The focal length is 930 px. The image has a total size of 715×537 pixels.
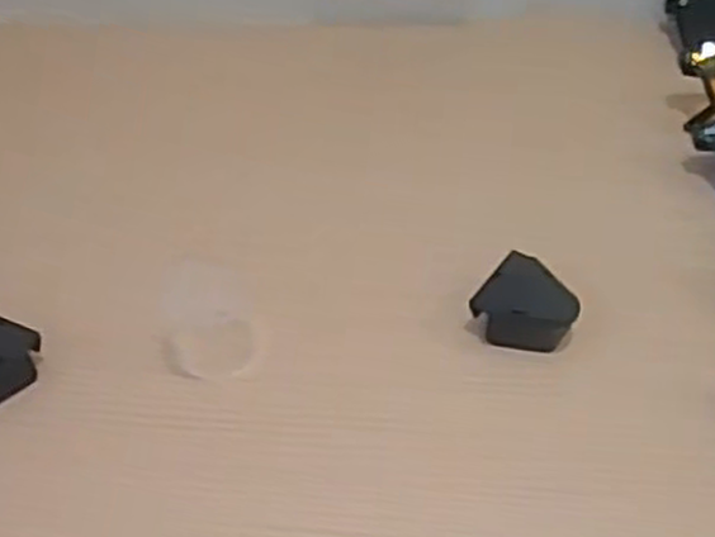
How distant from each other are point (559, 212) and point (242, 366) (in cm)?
16.0

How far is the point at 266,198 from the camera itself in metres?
0.449

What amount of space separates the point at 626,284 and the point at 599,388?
5.4cm

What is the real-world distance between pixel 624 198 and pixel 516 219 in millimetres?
52

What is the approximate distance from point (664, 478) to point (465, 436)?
71 millimetres

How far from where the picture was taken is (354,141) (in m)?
0.477

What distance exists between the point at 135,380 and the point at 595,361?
18.6 centimetres

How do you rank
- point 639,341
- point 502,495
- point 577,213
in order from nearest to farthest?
1. point 502,495
2. point 639,341
3. point 577,213

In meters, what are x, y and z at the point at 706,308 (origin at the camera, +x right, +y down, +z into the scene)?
(0.142, 0.016, 0.393)

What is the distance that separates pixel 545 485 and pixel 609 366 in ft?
0.191

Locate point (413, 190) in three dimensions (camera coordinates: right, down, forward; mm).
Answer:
(26, -37, 442)

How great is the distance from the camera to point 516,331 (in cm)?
37.7

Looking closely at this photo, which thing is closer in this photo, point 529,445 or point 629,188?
point 529,445

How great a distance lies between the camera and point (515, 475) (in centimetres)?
35.0

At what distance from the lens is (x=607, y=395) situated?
0.367m

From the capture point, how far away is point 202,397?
37.9 centimetres

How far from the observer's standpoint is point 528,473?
0.350 m

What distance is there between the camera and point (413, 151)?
18.29 inches

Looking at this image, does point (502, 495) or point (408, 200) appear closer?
point (502, 495)

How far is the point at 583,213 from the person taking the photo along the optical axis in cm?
42.9

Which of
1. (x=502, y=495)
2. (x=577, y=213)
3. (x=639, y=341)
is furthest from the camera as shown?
(x=577, y=213)

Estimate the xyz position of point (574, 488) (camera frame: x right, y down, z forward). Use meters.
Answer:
(0.078, 0.079, 0.344)
